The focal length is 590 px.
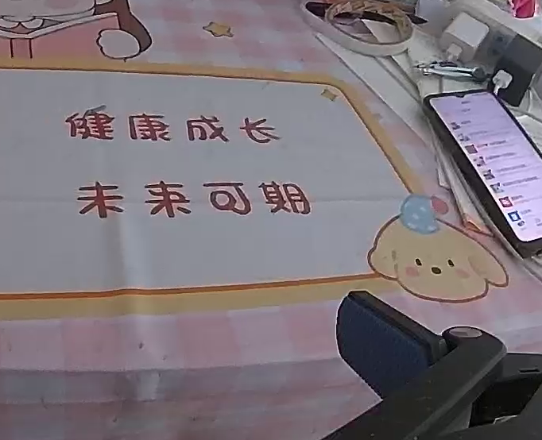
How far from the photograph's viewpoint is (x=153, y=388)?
237 millimetres

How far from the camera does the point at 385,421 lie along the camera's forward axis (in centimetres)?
7.2

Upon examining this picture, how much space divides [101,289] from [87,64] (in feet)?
0.631

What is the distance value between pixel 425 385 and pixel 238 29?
45.0 centimetres

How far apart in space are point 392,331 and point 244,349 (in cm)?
16.1

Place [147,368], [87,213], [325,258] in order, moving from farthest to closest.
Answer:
1. [325,258]
2. [87,213]
3. [147,368]

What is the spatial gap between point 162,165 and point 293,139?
0.324 ft

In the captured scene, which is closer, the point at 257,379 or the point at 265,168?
the point at 257,379

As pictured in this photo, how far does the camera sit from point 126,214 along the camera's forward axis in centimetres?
30.0

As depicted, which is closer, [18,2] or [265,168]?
[265,168]

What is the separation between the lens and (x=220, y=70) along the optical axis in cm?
43.0

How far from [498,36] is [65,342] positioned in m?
0.498

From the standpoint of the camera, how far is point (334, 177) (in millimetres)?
378

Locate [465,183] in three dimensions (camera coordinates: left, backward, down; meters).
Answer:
(-0.142, -0.413, -0.024)

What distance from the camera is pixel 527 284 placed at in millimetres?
359

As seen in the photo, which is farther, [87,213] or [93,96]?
[93,96]

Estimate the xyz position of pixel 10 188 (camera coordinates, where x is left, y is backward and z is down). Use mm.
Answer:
(134, -286, -15)

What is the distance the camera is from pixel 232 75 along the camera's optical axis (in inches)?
16.94

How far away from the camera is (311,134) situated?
404 mm

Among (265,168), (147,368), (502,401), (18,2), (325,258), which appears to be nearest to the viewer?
(502,401)

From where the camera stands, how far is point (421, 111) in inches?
18.80

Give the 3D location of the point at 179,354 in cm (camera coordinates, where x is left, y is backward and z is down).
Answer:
(3.9, -25.3, 5.9)
